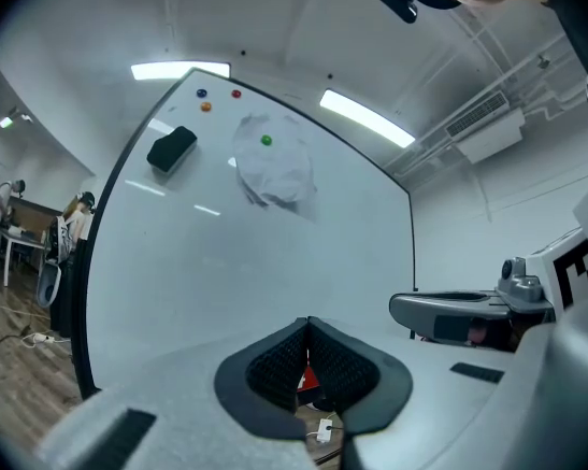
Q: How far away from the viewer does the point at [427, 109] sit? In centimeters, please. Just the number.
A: 149.5
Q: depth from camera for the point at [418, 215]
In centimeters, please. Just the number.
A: 228.5
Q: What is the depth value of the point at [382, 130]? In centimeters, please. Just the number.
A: 155.2
